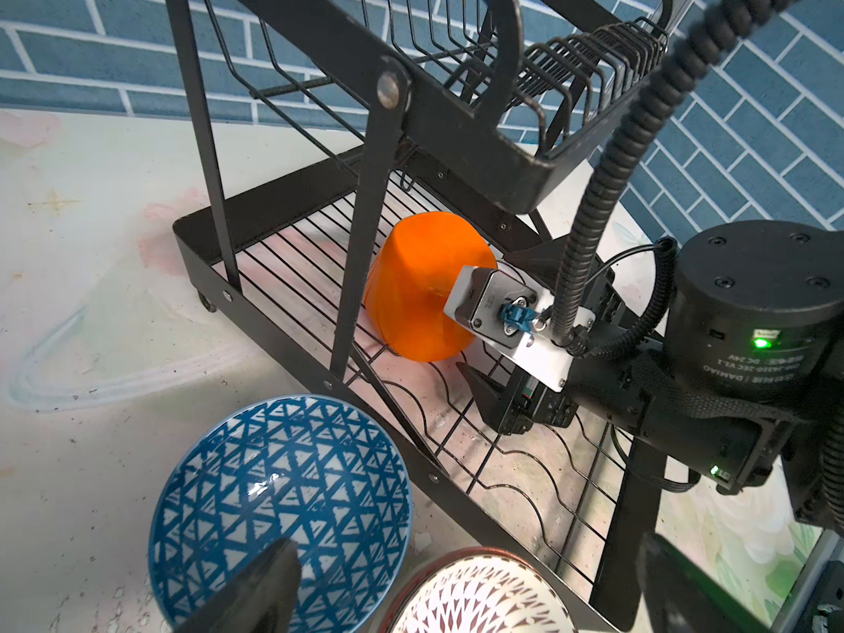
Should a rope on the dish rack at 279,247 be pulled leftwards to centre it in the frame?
no
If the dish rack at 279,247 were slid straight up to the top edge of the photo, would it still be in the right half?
no
